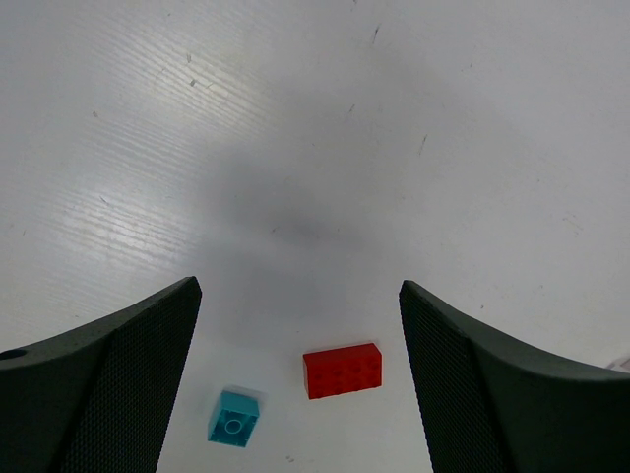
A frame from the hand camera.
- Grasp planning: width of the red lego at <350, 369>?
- about 3.6 centimeters
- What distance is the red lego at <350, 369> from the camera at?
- about 31.5 centimeters
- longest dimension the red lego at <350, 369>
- about 6.5 centimeters
